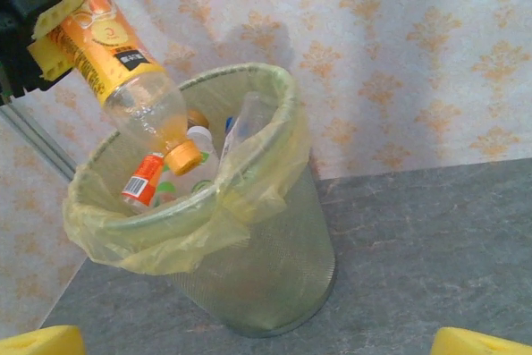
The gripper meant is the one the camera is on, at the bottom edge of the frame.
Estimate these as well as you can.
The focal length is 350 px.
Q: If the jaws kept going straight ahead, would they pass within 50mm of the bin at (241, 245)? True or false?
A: False.
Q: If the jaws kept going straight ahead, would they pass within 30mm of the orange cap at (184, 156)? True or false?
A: False.
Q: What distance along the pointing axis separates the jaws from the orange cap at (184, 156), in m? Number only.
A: 0.215
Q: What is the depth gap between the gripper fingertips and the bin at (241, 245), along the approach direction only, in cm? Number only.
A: 21.5
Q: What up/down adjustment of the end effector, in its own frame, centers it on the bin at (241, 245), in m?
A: 0.101 down
